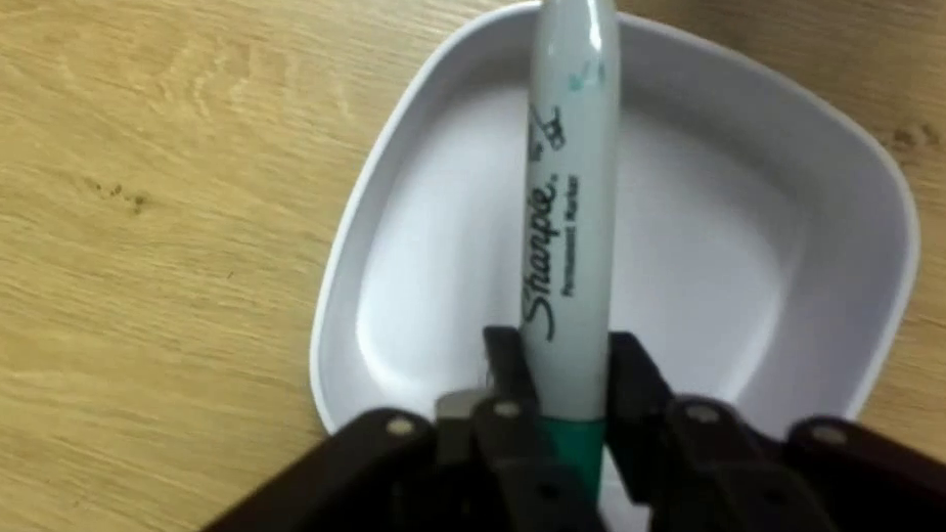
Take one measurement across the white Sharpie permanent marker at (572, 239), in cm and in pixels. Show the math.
True size ≈ 1.8 cm
Opposite edges: (523, 237), (613, 241)
Size in pixels = √((613 − 523)² + (241 − 237)²) = 90 px
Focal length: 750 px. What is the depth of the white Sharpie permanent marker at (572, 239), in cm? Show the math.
Distance from the camera = focal length × true size / size in pixels = 750 × 1.8 / 90 = 15.0 cm
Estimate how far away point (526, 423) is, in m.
0.124
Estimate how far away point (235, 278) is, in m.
0.320
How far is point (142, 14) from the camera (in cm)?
29.9
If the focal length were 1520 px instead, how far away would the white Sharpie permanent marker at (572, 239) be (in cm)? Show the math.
Distance from the camera = focal length × true size / size in pixels = 1520 × 1.8 / 90 = 30.4 cm
